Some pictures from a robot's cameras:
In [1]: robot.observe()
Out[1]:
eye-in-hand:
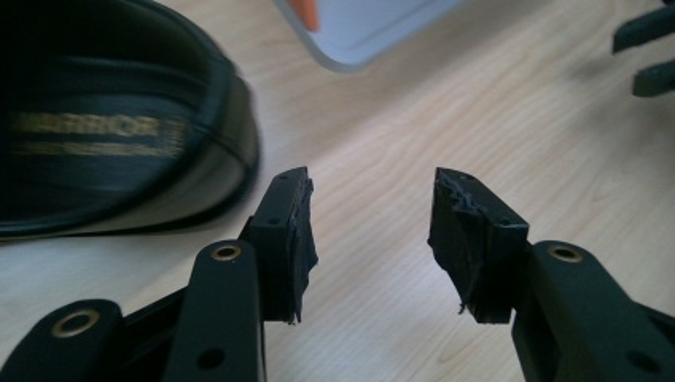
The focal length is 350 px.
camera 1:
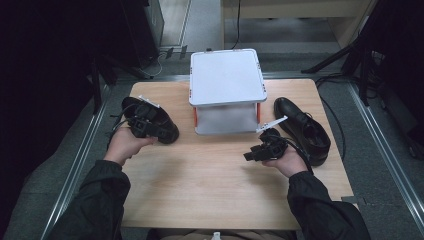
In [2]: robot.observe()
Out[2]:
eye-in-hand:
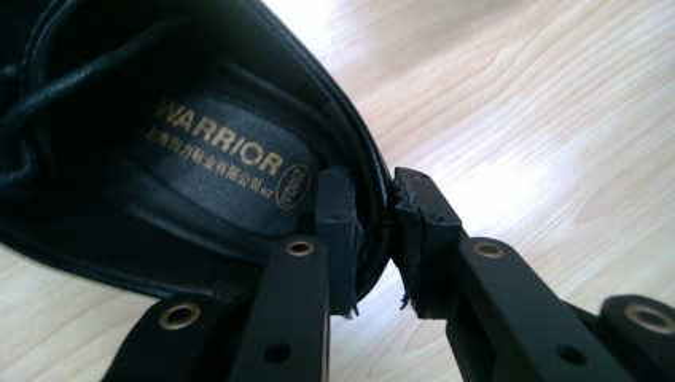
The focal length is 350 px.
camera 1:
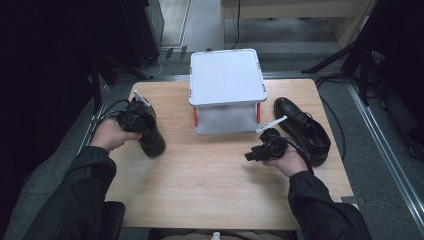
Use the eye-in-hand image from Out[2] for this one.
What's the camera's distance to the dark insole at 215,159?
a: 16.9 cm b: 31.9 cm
a: 16.9 cm
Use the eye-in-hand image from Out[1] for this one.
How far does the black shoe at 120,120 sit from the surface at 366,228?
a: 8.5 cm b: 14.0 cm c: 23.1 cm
b: 14.0 cm
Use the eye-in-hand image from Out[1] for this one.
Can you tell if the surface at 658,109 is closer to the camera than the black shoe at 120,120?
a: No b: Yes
a: No
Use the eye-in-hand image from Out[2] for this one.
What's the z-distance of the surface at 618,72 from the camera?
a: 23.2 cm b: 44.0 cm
a: 23.2 cm
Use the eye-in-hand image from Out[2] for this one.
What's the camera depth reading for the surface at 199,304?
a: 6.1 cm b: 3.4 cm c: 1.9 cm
a: 6.1 cm
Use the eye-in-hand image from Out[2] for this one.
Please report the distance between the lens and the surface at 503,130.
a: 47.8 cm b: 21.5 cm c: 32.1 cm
b: 21.5 cm
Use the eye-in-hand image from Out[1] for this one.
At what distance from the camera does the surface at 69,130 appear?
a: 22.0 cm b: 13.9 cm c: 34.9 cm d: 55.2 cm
b: 13.9 cm
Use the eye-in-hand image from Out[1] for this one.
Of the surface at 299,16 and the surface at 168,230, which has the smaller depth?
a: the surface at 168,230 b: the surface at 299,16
a: the surface at 168,230
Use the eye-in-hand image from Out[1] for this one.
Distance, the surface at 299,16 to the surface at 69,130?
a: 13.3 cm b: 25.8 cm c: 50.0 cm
a: 13.3 cm
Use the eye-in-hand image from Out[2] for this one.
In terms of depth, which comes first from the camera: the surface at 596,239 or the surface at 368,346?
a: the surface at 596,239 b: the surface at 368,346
b: the surface at 368,346
